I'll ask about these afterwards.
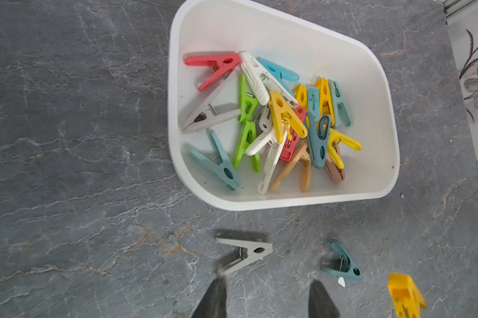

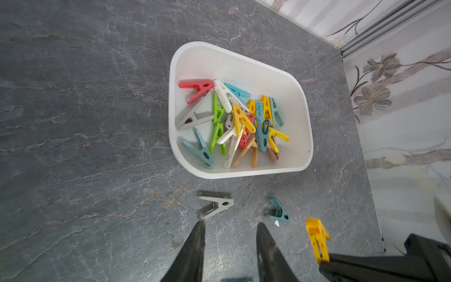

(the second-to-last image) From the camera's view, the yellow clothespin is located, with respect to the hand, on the right.
